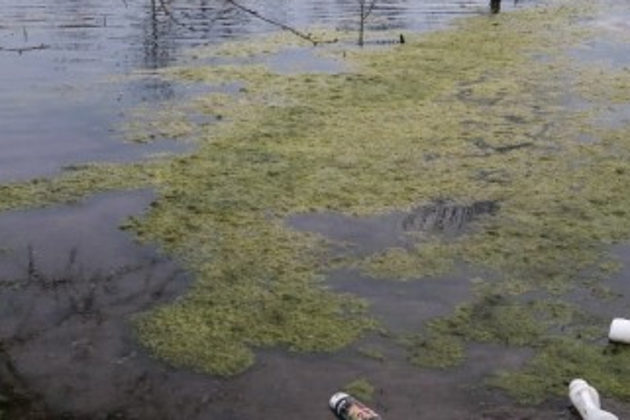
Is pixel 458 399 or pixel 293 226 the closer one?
pixel 458 399

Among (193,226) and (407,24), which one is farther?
(407,24)

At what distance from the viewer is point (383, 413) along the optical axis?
3.89 m

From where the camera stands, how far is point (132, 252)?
5768mm

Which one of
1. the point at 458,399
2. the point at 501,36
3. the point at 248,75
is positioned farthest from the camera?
the point at 501,36

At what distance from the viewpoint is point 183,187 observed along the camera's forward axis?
7.05 meters

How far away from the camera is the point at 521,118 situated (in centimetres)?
902

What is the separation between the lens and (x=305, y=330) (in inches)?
184

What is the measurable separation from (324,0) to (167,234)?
656 inches

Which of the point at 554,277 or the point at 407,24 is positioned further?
the point at 407,24

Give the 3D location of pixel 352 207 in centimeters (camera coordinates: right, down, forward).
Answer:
(29, -2, 650)

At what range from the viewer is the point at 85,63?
12935 millimetres

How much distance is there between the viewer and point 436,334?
4588mm

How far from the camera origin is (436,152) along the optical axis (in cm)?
787

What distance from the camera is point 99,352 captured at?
177 inches

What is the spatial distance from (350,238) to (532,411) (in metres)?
2.28

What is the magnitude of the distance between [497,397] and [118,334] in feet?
6.72

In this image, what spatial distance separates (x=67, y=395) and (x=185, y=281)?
1333 mm

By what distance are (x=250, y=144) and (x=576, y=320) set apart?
435 cm

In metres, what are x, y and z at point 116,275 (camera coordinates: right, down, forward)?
(-1.24, 0.41, 5.41)

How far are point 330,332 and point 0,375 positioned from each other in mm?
1671

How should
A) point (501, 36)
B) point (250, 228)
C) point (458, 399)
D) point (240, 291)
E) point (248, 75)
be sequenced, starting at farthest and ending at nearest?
point (501, 36) → point (248, 75) → point (250, 228) → point (240, 291) → point (458, 399)

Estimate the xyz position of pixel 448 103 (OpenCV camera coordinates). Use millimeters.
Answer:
(1553, -1244, 9831)
